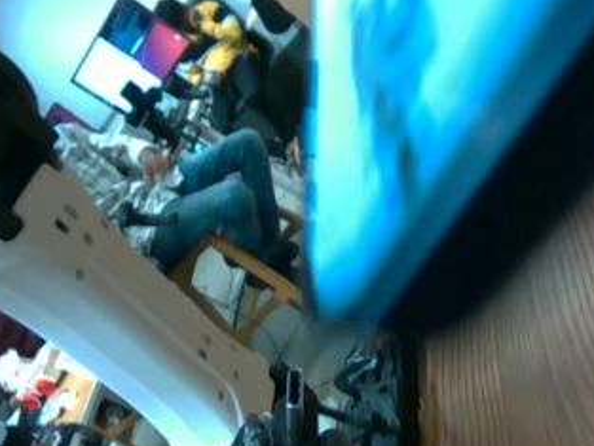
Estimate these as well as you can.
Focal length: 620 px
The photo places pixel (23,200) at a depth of 27.8 centimetres.
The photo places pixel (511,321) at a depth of 46.7 centimetres.
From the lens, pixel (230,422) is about 36.3 centimetres away.
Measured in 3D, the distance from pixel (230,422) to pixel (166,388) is 4.6 centimetres.
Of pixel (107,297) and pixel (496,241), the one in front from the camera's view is pixel (107,297).
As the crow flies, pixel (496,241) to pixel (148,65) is 280.1 centimetres.
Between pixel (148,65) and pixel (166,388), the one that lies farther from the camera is pixel (148,65).
